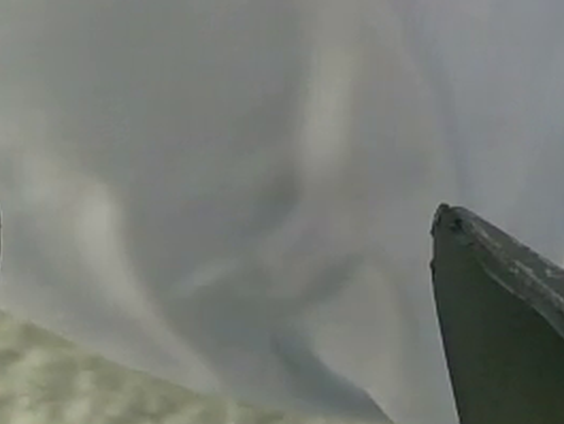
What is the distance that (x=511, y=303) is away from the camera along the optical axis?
10.9cm

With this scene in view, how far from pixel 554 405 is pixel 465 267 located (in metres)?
0.04

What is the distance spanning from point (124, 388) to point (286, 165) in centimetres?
17.2

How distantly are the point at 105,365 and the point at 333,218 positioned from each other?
159 millimetres

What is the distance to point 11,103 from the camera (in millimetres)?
268

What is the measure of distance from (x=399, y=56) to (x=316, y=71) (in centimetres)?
3.2

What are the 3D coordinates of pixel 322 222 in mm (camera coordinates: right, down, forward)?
(15, 4, 328)

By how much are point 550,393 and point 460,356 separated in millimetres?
39

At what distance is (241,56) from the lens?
287mm

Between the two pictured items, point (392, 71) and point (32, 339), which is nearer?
point (392, 71)

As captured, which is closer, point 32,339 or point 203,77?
point 203,77

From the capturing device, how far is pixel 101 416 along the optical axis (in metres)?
0.42

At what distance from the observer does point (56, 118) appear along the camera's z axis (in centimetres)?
27.5

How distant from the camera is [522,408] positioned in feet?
0.35

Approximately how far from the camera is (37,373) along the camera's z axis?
409mm

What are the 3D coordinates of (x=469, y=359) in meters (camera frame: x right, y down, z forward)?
(0.028, 0.022, 0.130)

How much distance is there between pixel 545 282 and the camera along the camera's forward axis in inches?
4.22

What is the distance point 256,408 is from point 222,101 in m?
0.21

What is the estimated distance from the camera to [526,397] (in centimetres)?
10.4

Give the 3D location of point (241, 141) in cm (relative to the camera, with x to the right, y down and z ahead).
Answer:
(-1.5, -2.6, 30.1)
